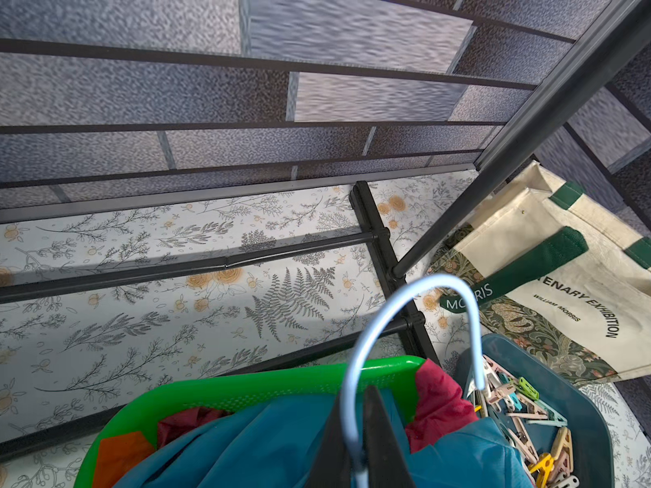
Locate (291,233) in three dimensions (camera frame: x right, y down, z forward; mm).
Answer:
(-57, -18, 500)

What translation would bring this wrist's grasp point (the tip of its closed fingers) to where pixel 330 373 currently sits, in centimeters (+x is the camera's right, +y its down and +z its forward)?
(-0.3, 8.7, 21.9)

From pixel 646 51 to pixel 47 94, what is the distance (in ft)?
2.965

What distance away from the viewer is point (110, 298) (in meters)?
0.398

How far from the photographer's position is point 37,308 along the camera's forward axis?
378 mm

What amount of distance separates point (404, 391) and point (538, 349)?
308mm

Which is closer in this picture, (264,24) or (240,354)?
(264,24)

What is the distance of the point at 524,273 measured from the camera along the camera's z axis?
37.5 centimetres

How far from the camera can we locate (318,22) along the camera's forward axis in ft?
1.169

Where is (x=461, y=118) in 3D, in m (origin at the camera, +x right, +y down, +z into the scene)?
(0.312, -0.267, 0.593)

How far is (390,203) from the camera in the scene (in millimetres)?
585

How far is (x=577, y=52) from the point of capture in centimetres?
50.3

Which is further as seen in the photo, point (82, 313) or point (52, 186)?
point (52, 186)

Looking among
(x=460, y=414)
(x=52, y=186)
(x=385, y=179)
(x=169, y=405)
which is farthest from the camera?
(x=385, y=179)

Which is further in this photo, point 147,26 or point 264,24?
point 264,24

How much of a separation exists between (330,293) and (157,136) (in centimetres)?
33.7

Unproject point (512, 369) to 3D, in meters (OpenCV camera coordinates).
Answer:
(0.320, 0.199, 0.437)

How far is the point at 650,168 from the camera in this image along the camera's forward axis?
1.457 ft

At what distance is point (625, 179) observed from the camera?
480 mm

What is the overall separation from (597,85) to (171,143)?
19.70 inches

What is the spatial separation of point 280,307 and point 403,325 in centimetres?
19.2

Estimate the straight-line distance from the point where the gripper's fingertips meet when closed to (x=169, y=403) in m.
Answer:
0.262

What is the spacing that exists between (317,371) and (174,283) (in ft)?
0.814

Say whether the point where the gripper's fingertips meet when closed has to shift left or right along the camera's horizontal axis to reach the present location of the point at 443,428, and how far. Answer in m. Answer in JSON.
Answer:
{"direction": "right", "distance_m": 0.128}

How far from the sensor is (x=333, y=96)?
454mm

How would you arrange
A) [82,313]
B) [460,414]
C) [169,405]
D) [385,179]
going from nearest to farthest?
[169,405] < [460,414] < [82,313] < [385,179]

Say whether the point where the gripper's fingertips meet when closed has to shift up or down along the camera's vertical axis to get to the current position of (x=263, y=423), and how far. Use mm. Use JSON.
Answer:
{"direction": "down", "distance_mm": 120}
